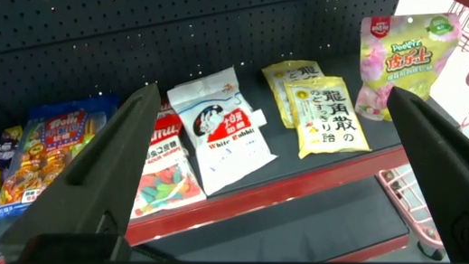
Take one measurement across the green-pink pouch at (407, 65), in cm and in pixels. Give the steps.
Actual span ~ 15.5 cm
Endpoints: (360, 62), (443, 68)
Apparent span = sqrt((443 - 360)**2 + (68 - 62)**2) = 83 px
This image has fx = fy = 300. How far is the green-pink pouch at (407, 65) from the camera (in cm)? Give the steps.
Distance from the camera = focal length * actual span / apparent span = 300 * 15.5 / 83 = 56.0 cm
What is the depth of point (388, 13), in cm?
70.4
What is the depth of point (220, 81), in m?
0.608
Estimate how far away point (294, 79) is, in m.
0.655
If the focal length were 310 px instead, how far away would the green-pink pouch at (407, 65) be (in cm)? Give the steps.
Distance from the camera = focal length * actual span / apparent span = 310 * 15.5 / 83 = 57.9 cm
